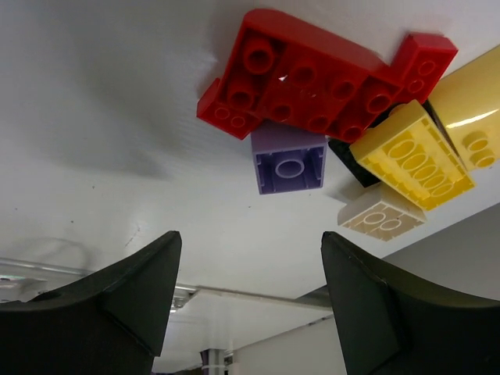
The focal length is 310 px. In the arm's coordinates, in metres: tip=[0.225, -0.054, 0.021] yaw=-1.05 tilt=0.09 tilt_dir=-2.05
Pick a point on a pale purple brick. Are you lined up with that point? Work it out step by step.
Pale purple brick: at (288, 163)
Spot straight below the gripper: (246, 171)
Offset right in the image: about 0.019 m
Offset up in the image: about 0.025 m
Image right, in the arm's axes = (cos(yaw), sin(yaw)) = (cos(-1.05), sin(-1.05)) = (0.498, -0.867)
Image up, in the arm's axes = (-sin(yaw), cos(yaw)) = (0.867, 0.498)
Move = offset right * image right + offset up * image up = 0.019 * (0.498, -0.867) + 0.025 * (0.867, 0.498) = (0.031, -0.004) m
Goal = tip + move = (0.225, -0.054) + (0.031, -0.004) = (0.256, -0.058) m
Distance to move = sqrt(0.031^2 + (-0.004)^2) = 0.031 m
Lined up (within 0.02 m)? 0.031 >= 0.02, so no
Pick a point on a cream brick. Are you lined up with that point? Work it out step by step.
Cream brick: at (382, 215)
Spot straight below the gripper: (246, 171)
Offset right in the image: about 0.077 m
Offset up in the image: about -0.020 m
Image right, in the arm's axes = (cos(yaw), sin(yaw)) = (cos(-1.05), sin(-1.05)) = (0.498, -0.867)
Image up, in the arm's axes = (-sin(yaw), cos(yaw)) = (0.867, 0.498)
Move = offset right * image right + offset up * image up = 0.077 * (0.498, -0.867) + (-0.020) * (0.867, 0.498) = (0.021, -0.077) m
Goal = tip + move = (0.225, -0.054) + (0.021, -0.077) = (0.246, -0.131) m
Distance to move = sqrt(0.021^2 + (-0.077)^2) = 0.080 m
Lined up (within 0.02 m)? 0.080 >= 0.02, so no
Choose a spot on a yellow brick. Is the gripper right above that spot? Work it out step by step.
Yellow brick: at (414, 152)
Spot straight below the gripper: (246, 171)
Offset right in the image: about 0.075 m
Offset up in the image: about 0.032 m
Image right, in the arm's axes = (cos(yaw), sin(yaw)) = (cos(-1.05), sin(-1.05)) = (0.498, -0.867)
Image up, in the arm's axes = (-sin(yaw), cos(yaw)) = (0.867, 0.498)
Move = offset right * image right + offset up * image up = 0.075 * (0.498, -0.867) + 0.032 * (0.867, 0.498) = (0.065, -0.049) m
Goal = tip + move = (0.225, -0.054) + (0.065, -0.049) = (0.290, -0.103) m
Distance to move = sqrt(0.065^2 + (-0.049)^2) = 0.081 m
Lined up (within 0.02 m)? 0.081 >= 0.02, so no
